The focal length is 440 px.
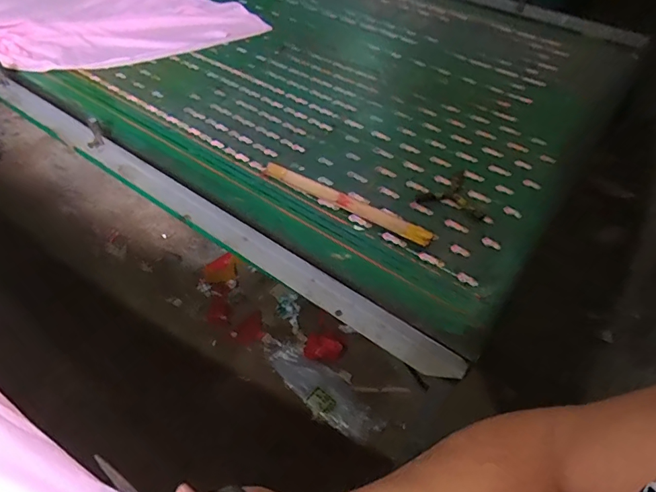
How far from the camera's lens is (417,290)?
73.3 centimetres

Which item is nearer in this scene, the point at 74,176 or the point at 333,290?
the point at 333,290

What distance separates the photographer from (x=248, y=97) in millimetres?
1078

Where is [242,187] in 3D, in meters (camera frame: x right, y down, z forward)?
(-0.171, -0.118, 0.883)

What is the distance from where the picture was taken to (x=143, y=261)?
1.795m

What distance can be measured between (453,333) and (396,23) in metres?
1.008

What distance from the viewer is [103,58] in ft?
3.756

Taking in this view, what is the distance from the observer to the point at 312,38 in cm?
122.3

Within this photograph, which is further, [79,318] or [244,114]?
[79,318]

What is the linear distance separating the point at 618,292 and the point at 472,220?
1.117 m

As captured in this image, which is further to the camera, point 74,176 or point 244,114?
point 74,176

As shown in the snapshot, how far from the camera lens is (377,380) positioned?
1522mm

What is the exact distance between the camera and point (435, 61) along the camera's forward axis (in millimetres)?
1151

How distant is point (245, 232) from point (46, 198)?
4.981 feet

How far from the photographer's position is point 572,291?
1.666 metres

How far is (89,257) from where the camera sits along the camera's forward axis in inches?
70.68

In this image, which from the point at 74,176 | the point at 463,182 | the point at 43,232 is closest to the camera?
the point at 463,182

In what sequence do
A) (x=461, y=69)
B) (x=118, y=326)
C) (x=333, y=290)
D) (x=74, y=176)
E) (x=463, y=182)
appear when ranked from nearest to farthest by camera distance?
(x=333, y=290), (x=463, y=182), (x=461, y=69), (x=118, y=326), (x=74, y=176)

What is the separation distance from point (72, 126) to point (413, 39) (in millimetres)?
894

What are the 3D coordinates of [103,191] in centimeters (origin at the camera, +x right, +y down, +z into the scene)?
(-105.2, -25.3, 205.8)

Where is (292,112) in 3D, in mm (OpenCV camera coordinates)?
(-86, -319, 1051)

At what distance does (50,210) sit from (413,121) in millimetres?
1624

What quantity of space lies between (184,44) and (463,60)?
76.1 centimetres
